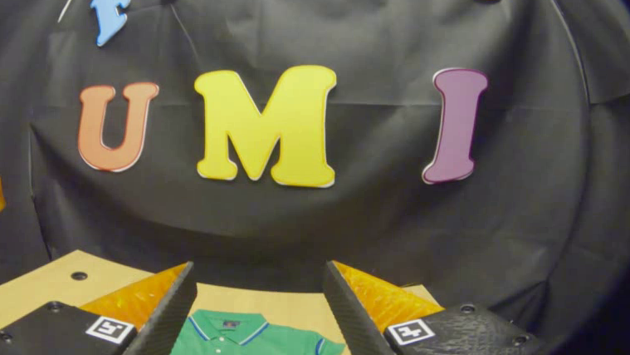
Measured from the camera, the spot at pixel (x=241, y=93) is 23 inches away.
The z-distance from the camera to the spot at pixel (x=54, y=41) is 19 inches.
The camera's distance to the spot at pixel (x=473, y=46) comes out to 21 inches.
